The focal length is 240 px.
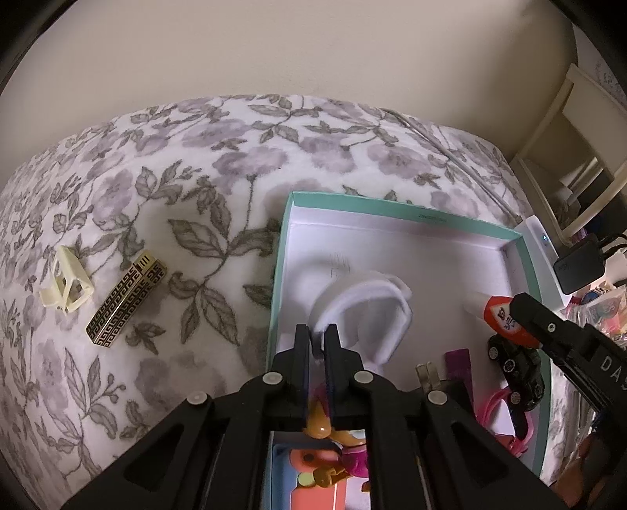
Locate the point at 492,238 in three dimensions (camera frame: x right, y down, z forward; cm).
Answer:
(17.2, -3.0, 18.2)

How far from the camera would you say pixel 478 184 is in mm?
236

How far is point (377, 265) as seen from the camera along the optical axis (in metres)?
0.168

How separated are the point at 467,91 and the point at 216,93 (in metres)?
0.391

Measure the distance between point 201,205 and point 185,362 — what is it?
122 mm

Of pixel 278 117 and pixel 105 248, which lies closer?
pixel 105 248

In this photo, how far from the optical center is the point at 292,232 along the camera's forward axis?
0.565 feet

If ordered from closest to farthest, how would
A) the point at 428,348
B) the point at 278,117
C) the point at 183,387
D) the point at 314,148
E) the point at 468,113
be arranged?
the point at 183,387
the point at 428,348
the point at 314,148
the point at 278,117
the point at 468,113

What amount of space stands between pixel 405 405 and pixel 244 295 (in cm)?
11.8

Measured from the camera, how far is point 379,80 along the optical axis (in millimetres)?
257

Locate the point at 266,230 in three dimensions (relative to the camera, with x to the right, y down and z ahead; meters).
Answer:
(-0.034, -0.029, 0.174)

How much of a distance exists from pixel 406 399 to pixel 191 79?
42.3 centimetres

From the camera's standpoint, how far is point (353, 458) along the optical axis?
87 mm

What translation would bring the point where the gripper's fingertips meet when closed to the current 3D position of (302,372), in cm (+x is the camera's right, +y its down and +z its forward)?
(-0.3, 0.2, -4.9)

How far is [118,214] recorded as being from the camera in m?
0.168

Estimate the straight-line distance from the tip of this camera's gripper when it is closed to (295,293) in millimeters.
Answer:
33

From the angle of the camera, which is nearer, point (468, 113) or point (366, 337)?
point (366, 337)

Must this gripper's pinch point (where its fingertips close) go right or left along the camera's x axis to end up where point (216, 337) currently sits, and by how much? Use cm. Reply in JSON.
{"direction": "left", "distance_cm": 6.0}

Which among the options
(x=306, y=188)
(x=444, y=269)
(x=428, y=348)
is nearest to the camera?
(x=428, y=348)

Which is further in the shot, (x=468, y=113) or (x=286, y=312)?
(x=468, y=113)

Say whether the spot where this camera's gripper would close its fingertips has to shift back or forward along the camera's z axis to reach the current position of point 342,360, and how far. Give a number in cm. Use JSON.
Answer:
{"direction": "back", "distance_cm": 4.1}

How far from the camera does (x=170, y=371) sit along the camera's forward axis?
12.6 centimetres

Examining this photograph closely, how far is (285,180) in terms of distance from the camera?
0.645 feet

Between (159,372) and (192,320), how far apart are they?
0.044 meters

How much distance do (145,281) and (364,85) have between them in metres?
0.356

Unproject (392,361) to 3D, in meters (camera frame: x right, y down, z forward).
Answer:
(0.051, 0.059, 0.140)

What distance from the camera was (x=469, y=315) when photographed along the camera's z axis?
0.521ft
